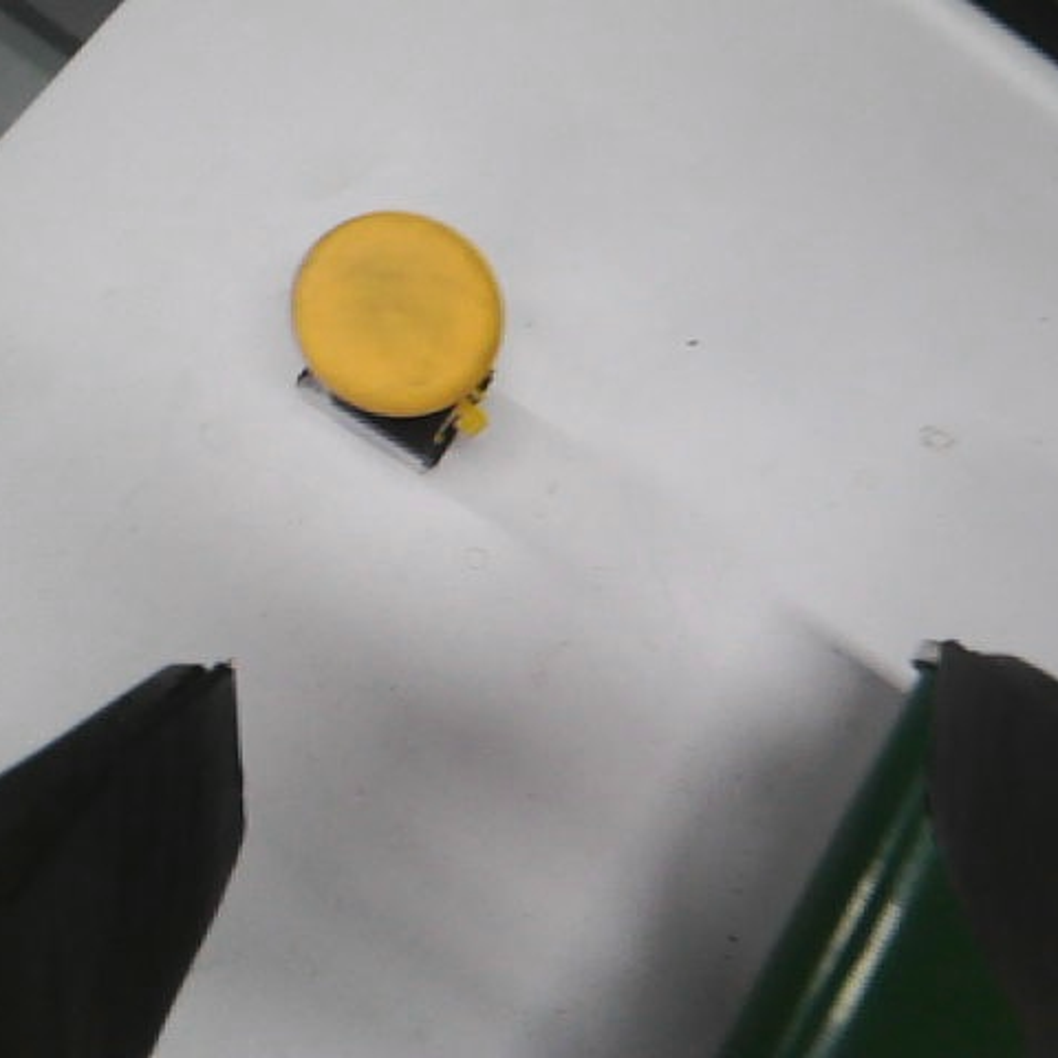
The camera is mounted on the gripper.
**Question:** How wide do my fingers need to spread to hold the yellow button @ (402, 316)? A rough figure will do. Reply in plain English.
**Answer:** 39 mm or so.

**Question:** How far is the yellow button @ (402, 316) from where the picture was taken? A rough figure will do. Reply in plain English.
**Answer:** Roughly 194 mm from the viewpoint.

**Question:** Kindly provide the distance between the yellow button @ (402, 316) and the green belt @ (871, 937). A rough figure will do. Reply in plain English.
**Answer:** Roughly 139 mm.

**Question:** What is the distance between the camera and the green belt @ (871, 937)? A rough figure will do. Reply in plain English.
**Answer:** Estimated at 196 mm.

